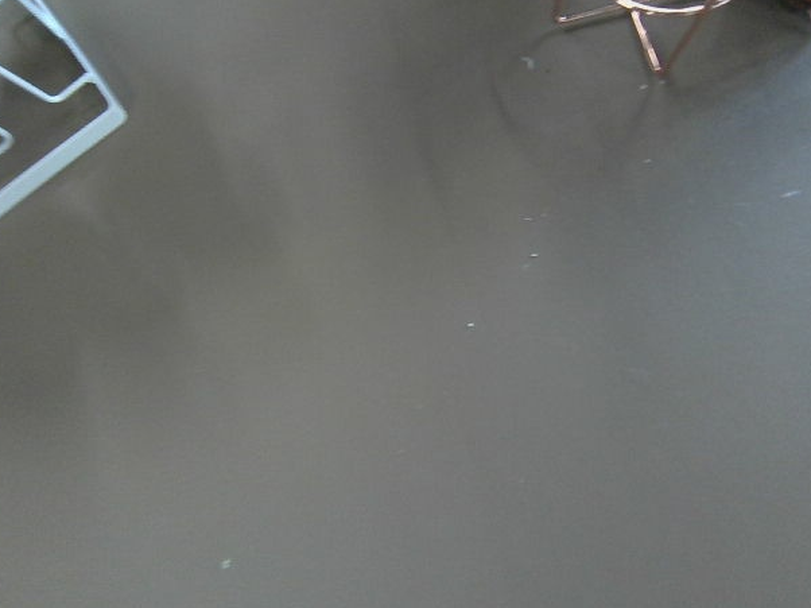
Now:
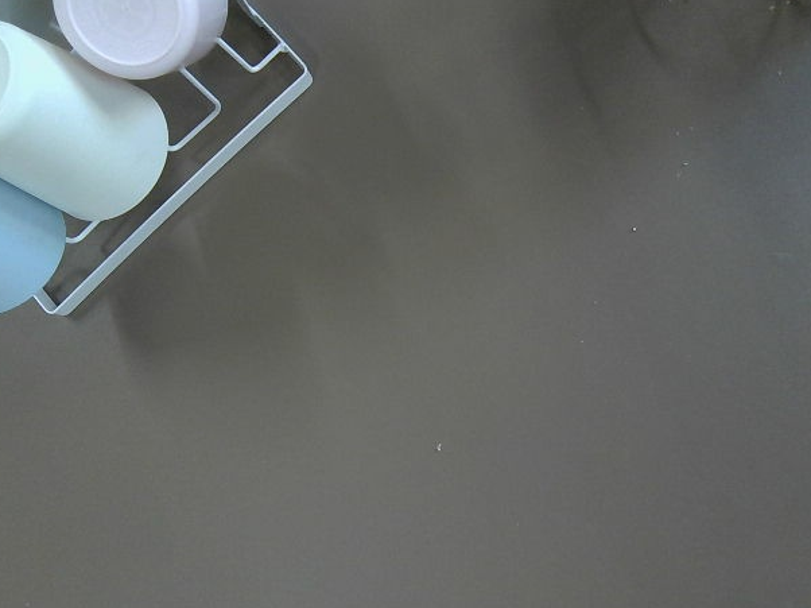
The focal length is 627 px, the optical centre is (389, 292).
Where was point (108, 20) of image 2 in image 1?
out of view
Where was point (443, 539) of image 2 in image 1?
out of view
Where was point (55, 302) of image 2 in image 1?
out of view
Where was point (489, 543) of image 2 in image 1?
out of view
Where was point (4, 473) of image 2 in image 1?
out of view
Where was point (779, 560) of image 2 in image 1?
out of view
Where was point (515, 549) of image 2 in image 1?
out of view
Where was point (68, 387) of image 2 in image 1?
out of view
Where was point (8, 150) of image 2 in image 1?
out of view
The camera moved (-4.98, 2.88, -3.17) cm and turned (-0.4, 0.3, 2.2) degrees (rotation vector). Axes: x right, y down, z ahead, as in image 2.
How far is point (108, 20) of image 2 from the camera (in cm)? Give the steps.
Match in image 1: out of view, so can't triangulate
Depth by eye ≈ 26.4 cm
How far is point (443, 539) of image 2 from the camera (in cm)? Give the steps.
Match in image 1: out of view, so can't triangulate
Depth by eye ≈ 36.4 cm
